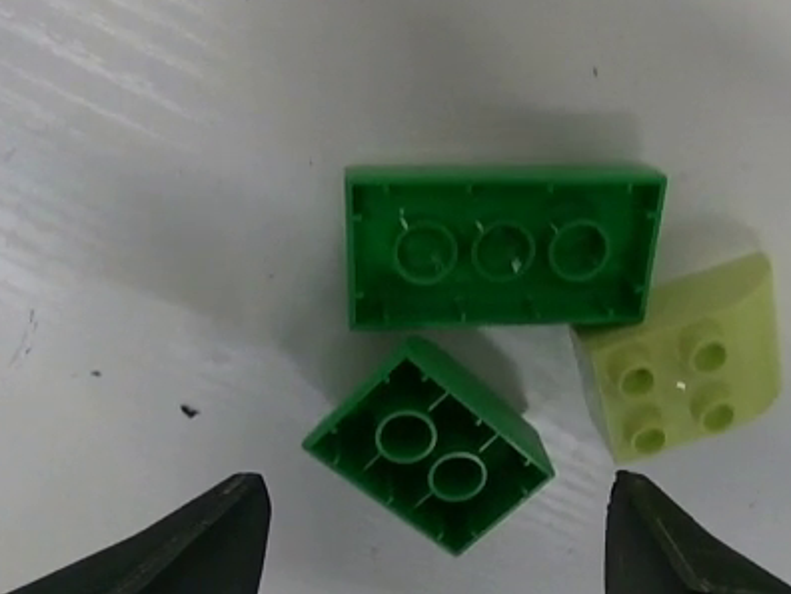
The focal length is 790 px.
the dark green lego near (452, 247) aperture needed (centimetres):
3.2
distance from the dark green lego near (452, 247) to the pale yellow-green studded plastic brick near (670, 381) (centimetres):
5.6
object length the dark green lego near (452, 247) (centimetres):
6.3
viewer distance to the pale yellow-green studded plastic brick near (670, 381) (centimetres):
17.0
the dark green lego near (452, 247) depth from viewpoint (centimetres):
15.6
